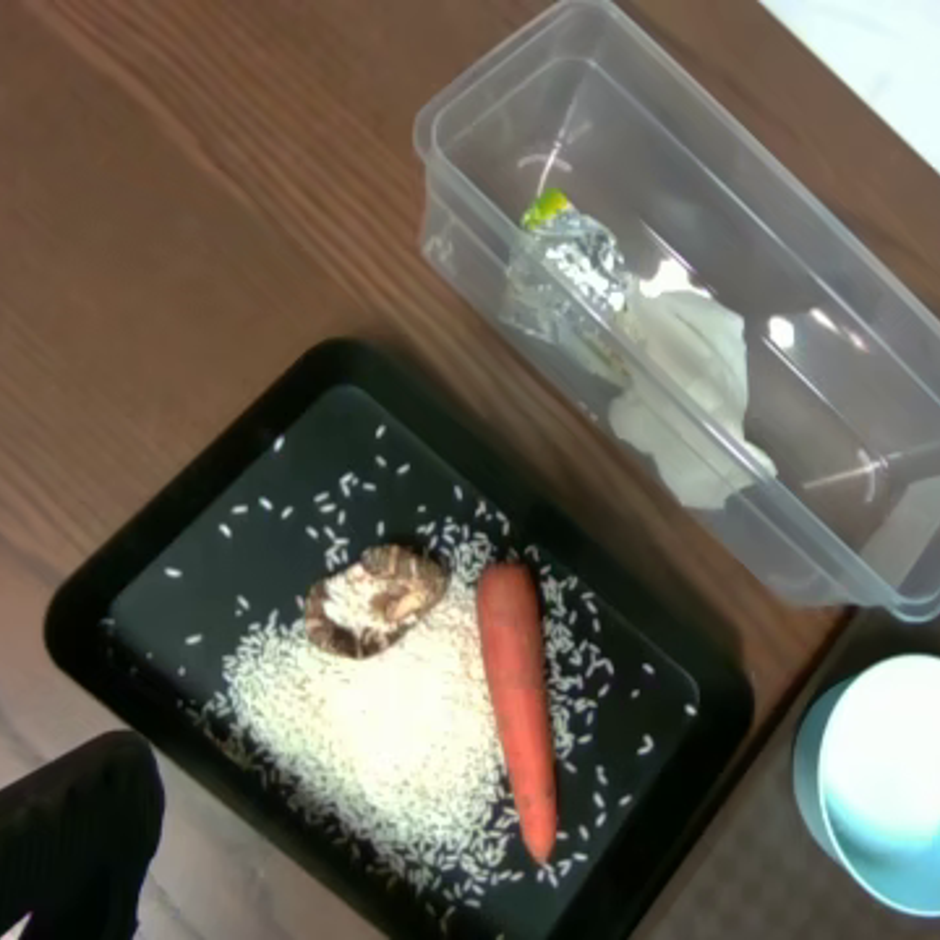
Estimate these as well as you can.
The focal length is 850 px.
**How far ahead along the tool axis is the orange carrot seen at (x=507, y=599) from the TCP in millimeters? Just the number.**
255

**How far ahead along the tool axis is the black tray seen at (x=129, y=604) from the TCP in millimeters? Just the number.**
237

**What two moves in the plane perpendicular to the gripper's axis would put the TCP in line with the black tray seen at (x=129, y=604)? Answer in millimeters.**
left 191, down 144

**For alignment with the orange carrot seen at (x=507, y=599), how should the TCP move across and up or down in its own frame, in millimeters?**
left 25, down 153

